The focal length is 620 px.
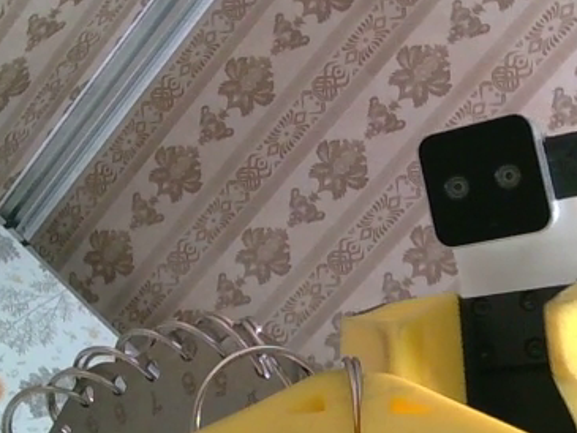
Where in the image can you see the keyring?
[138,364]

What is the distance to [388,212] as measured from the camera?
0.68 m

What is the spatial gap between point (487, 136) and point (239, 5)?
0.54 m

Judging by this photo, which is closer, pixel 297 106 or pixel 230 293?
pixel 297 106

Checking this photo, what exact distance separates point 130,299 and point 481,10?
1.731ft

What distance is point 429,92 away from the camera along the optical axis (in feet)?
2.12

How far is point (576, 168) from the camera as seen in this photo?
0.646 ft

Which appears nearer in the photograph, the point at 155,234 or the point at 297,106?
the point at 297,106

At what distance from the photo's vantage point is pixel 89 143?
74.5 centimetres

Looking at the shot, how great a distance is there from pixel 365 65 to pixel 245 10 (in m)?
0.15

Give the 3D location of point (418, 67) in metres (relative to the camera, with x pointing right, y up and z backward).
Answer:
(0.139, 0.161, -0.645)

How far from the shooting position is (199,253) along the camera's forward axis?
0.74 m

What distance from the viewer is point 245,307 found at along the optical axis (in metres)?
0.74

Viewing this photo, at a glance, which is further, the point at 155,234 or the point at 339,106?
the point at 155,234

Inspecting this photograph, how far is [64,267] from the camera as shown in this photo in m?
0.79

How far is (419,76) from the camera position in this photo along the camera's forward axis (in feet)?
2.12

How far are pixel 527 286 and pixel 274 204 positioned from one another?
0.52 m

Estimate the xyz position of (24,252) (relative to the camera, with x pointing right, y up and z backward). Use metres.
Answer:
(-0.287, -0.038, -0.703)
